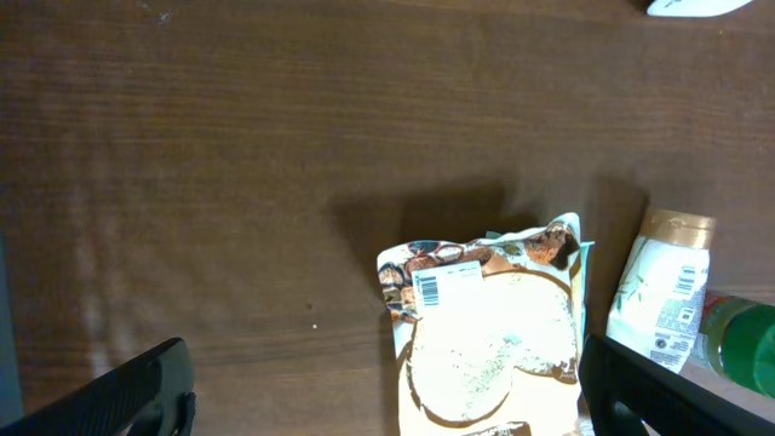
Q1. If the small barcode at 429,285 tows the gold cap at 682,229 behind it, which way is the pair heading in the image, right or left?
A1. left

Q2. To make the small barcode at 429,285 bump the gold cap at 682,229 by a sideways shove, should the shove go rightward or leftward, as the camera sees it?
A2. rightward

